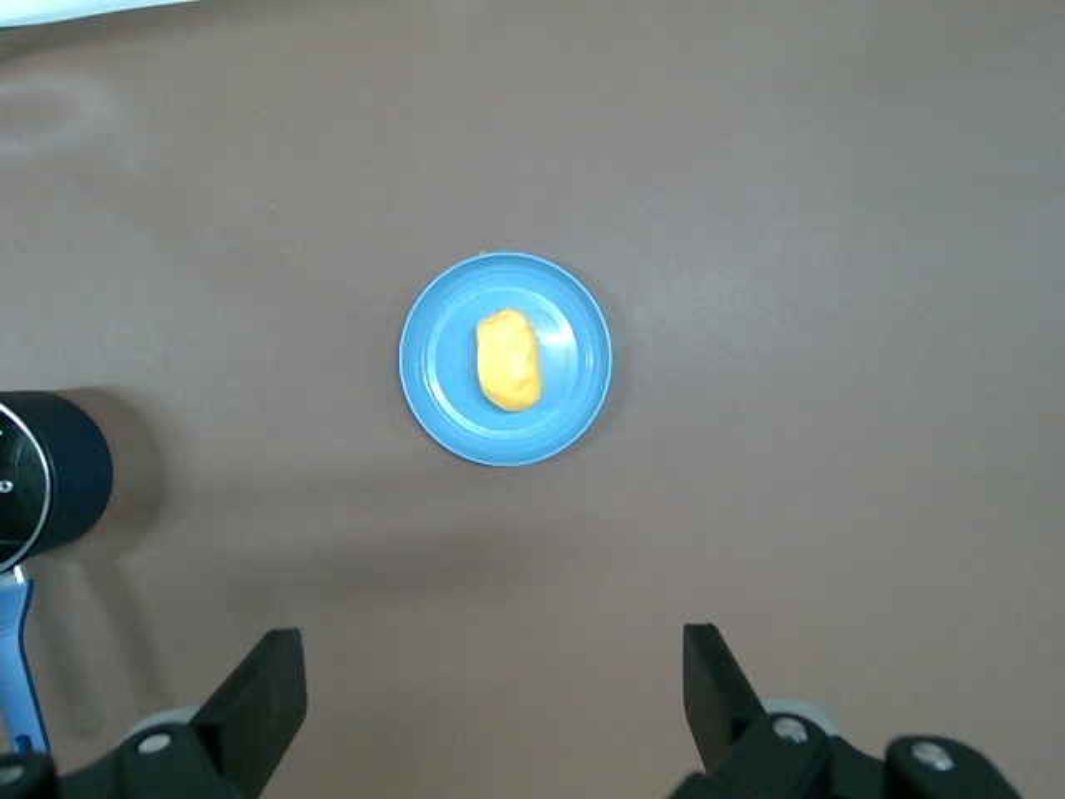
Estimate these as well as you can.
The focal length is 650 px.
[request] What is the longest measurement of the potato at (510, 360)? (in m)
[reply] 0.092 m or so.
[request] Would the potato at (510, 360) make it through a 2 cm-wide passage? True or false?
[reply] false
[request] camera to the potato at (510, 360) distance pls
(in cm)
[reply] Depth: 57.4 cm.
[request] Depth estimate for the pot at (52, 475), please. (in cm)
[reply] 55.6 cm.
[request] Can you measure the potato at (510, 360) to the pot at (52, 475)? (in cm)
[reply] Around 41.2 cm, point to point.
